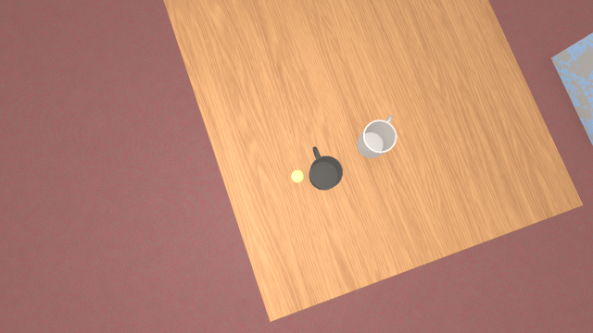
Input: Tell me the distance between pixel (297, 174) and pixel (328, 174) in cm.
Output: 10.5
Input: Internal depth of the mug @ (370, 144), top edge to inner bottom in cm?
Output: 12.3
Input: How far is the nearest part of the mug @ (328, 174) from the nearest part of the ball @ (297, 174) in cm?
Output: 1.6
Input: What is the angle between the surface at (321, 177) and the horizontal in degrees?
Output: 0
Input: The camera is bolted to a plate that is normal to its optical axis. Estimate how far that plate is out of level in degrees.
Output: 7
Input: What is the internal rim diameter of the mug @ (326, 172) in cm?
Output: 9.2
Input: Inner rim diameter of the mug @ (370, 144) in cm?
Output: 8.8
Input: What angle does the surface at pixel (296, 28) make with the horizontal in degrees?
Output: 0
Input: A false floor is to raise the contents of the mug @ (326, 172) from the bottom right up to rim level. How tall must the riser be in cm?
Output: 9.8
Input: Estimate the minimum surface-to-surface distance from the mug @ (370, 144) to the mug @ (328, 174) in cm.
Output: 8.7
